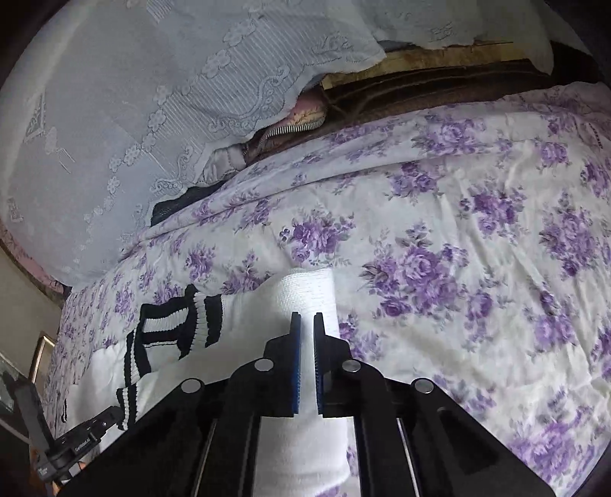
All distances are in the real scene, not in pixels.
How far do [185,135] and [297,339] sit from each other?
0.42 metres

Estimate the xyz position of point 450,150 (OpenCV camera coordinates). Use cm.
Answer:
(12.3, -9.4, 15.9)

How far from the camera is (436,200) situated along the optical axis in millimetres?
164

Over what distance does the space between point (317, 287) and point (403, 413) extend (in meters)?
0.09

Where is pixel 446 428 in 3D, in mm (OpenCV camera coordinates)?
(43, 52, 50)

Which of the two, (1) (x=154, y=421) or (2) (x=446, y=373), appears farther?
(2) (x=446, y=373)

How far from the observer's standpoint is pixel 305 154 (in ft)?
0.92

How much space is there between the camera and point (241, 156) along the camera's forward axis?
0.39 meters

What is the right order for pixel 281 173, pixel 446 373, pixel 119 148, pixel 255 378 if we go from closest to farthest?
pixel 255 378
pixel 446 373
pixel 281 173
pixel 119 148

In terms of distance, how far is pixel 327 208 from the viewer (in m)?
0.20

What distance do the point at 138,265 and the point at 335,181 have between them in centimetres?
41.7

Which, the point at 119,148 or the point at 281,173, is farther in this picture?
the point at 119,148

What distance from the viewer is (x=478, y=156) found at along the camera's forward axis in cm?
15.1

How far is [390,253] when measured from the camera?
6.61 inches

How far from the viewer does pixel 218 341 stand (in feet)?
0.61

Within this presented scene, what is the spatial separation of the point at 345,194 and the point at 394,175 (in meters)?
0.05

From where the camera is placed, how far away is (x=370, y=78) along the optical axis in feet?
0.89

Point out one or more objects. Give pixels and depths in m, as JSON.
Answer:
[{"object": "sleeve", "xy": [306, 298], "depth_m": 0.130}]
